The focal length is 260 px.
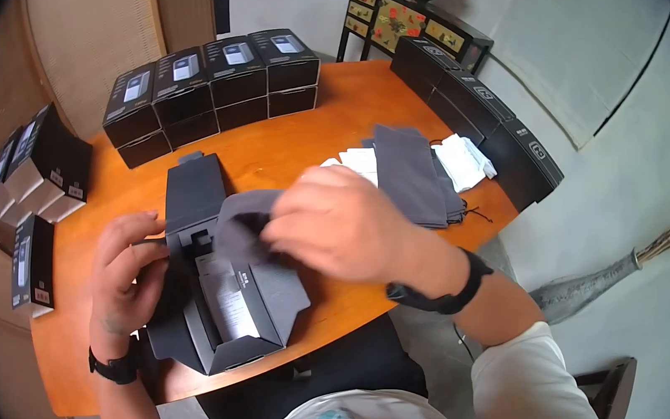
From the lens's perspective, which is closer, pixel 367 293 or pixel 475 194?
pixel 367 293

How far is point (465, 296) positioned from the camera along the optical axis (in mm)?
231

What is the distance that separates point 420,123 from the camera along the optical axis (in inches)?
21.53

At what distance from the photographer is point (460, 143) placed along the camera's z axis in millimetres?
507

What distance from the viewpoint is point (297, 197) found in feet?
0.639

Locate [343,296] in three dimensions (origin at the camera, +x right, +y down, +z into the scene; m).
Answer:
(0.012, 0.122, 0.349)

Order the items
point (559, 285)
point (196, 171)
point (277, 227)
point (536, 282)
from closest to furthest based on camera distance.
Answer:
point (277, 227)
point (196, 171)
point (559, 285)
point (536, 282)

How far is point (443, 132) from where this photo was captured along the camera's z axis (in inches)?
21.37

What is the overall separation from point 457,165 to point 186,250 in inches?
19.62

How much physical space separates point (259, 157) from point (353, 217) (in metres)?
0.314

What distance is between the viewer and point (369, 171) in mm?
440

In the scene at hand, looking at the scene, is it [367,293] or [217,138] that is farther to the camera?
[217,138]

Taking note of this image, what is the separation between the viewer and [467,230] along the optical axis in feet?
1.425

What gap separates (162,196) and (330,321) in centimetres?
31.7

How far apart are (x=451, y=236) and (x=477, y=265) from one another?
0.205 meters

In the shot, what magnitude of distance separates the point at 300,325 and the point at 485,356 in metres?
0.249

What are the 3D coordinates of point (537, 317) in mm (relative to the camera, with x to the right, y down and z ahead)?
(258, 136, 230)

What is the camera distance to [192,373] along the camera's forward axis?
250mm

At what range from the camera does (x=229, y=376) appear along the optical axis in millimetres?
262

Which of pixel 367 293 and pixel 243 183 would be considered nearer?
pixel 367 293

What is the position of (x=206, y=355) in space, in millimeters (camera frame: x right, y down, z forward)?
(-141, 158, 223)

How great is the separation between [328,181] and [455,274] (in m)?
0.148

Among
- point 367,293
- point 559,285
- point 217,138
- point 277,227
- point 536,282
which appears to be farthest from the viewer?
point 536,282
